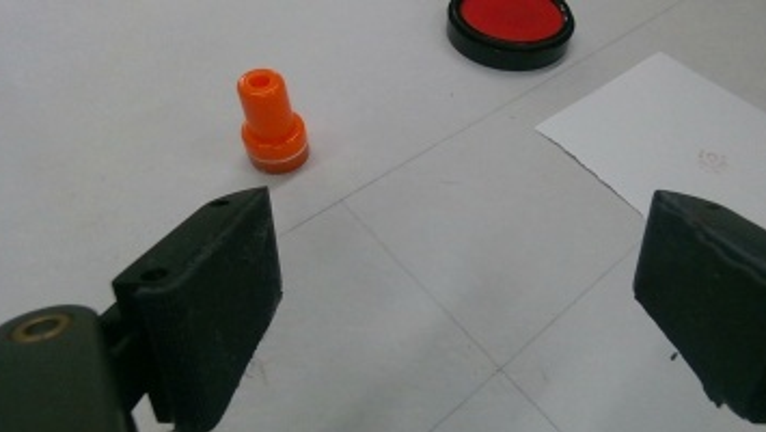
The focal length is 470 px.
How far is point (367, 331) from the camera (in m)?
0.159
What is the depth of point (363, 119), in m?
0.216
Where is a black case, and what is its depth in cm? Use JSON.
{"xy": [512, 24], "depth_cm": 24.5}
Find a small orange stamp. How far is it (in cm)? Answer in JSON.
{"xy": [270, 122], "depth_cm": 18.2}
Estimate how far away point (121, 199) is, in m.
0.182
